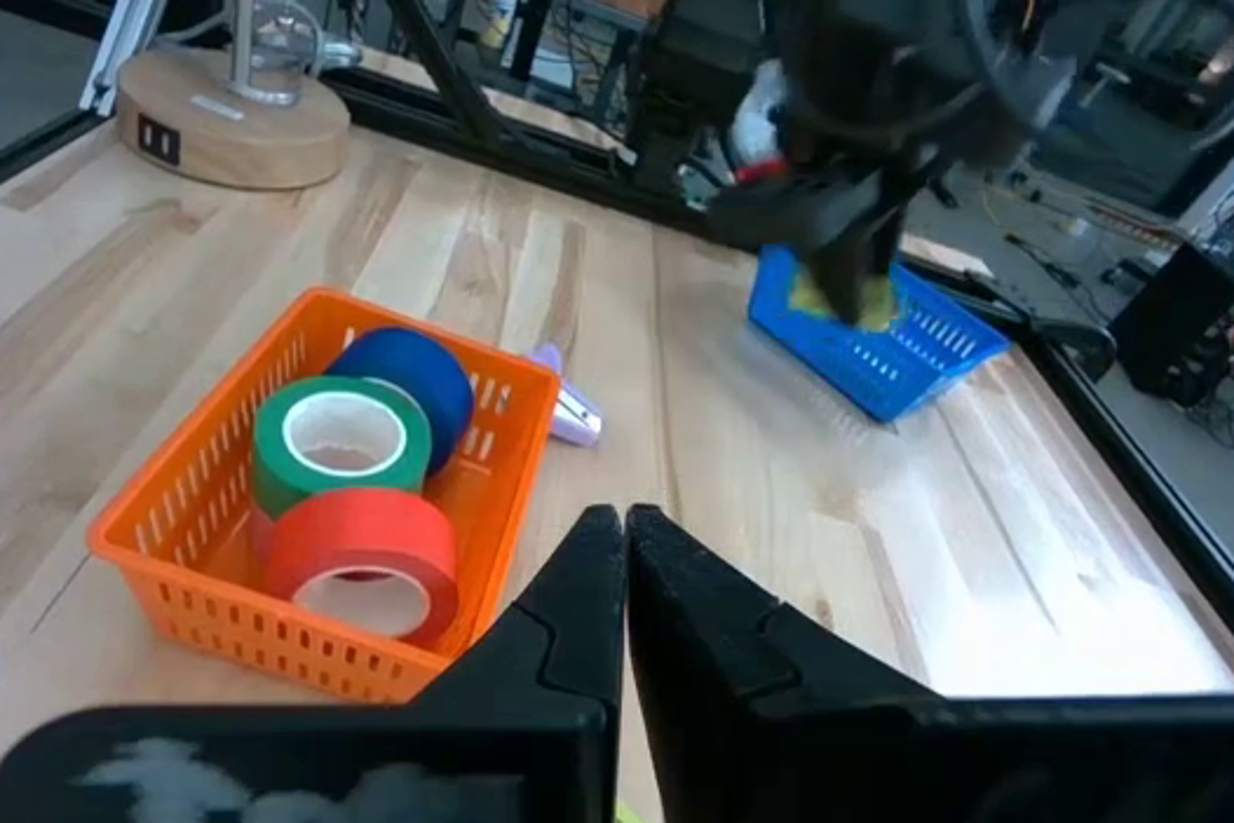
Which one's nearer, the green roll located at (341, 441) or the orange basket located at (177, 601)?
the orange basket
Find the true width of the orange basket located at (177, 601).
112 mm
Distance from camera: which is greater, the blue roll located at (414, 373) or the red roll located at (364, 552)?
the blue roll
